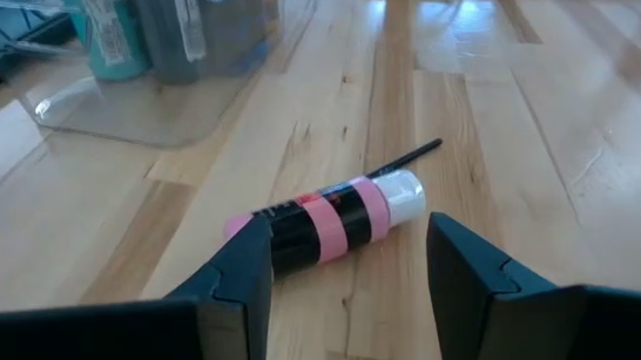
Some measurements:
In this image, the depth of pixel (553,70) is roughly 34.6 centimeters.
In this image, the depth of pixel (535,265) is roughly 19.6 centimeters.
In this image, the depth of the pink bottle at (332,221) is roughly 17.9 centimeters.
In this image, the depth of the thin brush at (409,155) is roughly 25.3 centimeters.
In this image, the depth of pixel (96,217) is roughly 21.5 centimeters.
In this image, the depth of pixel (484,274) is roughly 7.0 centimeters.
